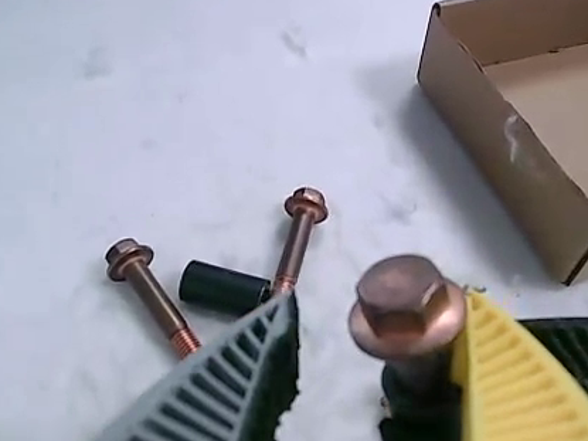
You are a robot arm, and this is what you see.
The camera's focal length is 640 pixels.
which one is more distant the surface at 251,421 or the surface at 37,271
Of the surface at 251,421 and the surface at 37,271, the one with the larger depth is the surface at 37,271.

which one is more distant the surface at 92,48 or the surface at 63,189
Of the surface at 92,48 and the surface at 63,189, the one with the larger depth is the surface at 92,48.

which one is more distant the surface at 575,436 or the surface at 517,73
Of the surface at 575,436 and the surface at 517,73, the one with the larger depth is the surface at 517,73.

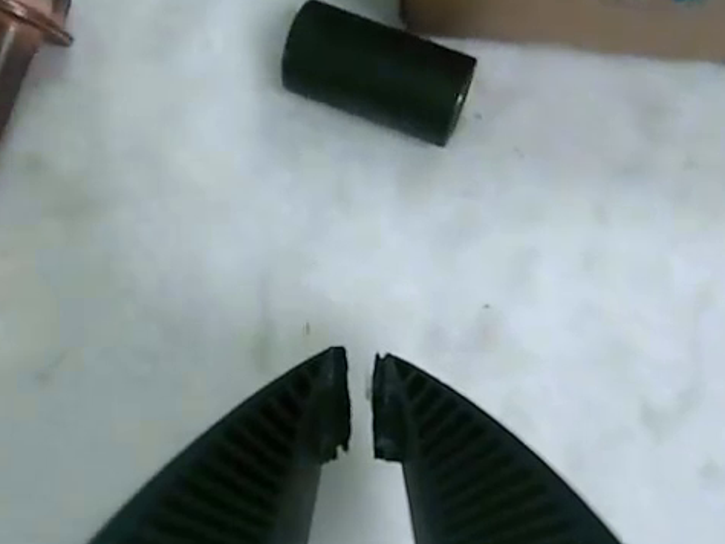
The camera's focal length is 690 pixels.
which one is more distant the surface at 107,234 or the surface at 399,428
Of the surface at 107,234 and the surface at 399,428, the one with the larger depth is the surface at 107,234.

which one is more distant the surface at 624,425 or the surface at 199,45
Of the surface at 624,425 and the surface at 199,45, the one with the larger depth is the surface at 199,45.

